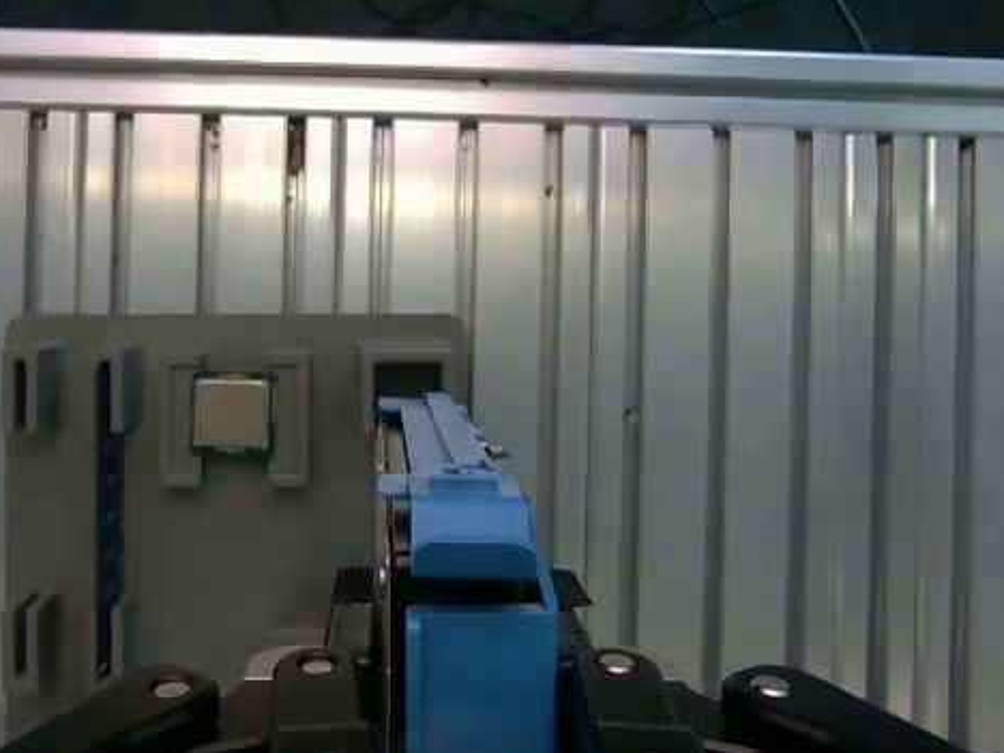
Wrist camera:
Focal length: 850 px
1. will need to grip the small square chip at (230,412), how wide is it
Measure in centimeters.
Around 3.5 centimeters.
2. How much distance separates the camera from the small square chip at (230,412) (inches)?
Around 14.6 inches.
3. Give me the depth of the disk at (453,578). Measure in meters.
Around 0.121 meters.
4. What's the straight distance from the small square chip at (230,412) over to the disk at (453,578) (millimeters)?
Around 263 millimeters.
